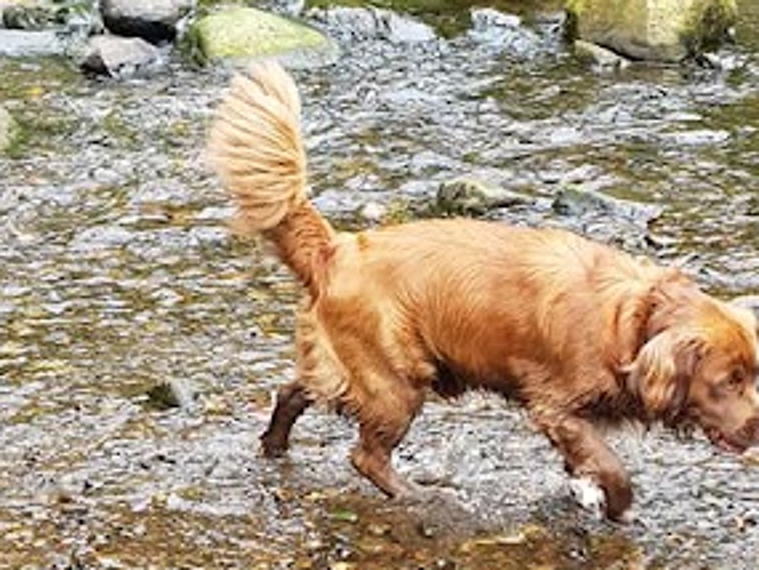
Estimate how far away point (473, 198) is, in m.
7.734
